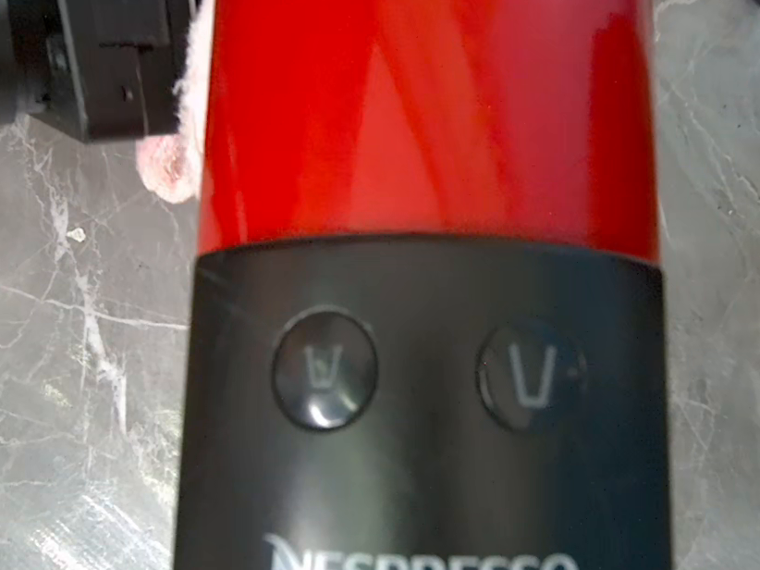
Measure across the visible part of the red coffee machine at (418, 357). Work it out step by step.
Actual size: about 6.8 cm
Endpoints: (188, 357), (665, 357)
Size in pixels = 665 - 188 = 477 px
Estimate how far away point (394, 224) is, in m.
0.081
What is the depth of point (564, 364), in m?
0.078
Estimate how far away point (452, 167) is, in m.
0.083
